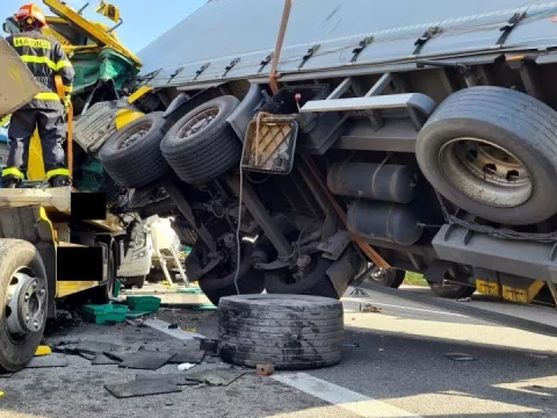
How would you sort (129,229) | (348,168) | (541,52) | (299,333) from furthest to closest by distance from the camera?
(129,229), (348,168), (299,333), (541,52)

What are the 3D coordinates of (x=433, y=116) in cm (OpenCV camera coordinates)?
(84, -50, 358)

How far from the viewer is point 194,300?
339 inches

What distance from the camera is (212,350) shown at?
4.36m

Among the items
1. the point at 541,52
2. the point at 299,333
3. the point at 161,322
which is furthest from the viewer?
the point at 161,322

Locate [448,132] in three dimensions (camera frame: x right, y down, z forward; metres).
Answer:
(0.89, -0.40, 3.45)

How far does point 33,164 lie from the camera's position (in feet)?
17.6

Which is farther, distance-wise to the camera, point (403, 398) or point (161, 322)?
point (161, 322)

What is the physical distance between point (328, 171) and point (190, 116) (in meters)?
1.32

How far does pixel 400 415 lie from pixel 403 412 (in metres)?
0.05

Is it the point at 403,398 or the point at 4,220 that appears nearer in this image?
the point at 403,398

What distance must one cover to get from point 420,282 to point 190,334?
6.74 meters

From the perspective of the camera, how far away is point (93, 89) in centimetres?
695

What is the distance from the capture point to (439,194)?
4008mm

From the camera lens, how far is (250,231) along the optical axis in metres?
5.85

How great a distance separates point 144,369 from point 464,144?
2.26 metres

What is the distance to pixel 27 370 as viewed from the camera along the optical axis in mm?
3698

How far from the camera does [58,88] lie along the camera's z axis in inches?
216

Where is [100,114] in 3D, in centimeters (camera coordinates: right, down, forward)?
(-181, -96, 658)

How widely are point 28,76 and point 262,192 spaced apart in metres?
2.33

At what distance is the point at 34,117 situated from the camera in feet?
17.3

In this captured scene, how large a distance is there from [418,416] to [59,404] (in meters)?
1.68
